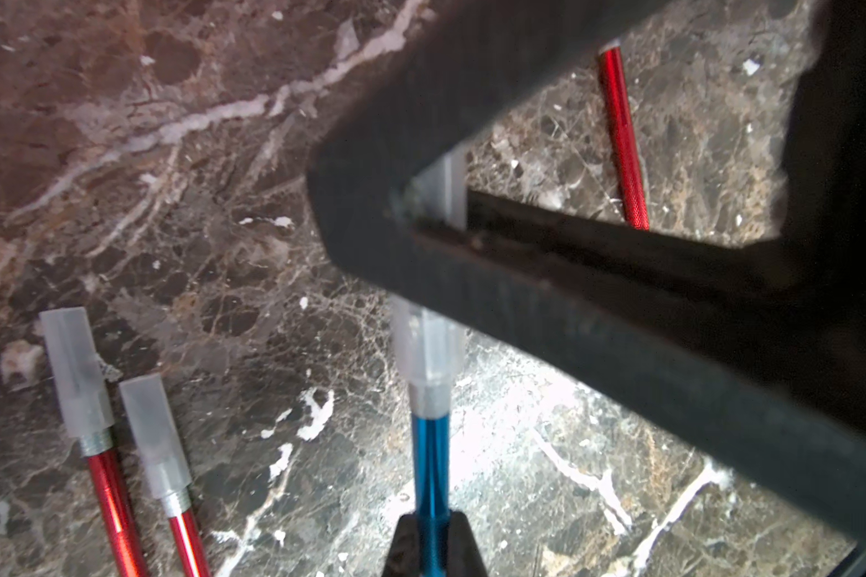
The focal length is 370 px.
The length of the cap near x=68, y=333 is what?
My estimate is 1.6 inches.
